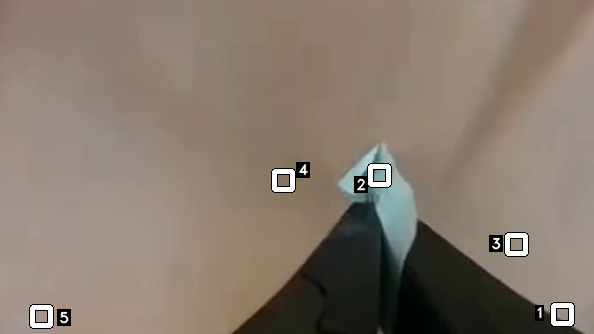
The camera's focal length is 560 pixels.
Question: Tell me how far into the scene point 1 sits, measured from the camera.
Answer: Around 6.5 inches

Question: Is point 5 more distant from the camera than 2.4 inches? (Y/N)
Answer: Y

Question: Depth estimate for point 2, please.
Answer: Around 4.4 inches

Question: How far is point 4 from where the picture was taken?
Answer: Around 4.4 inches

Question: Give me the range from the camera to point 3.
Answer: Around 5.5 inches

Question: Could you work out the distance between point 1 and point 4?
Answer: Around 4.2 inches

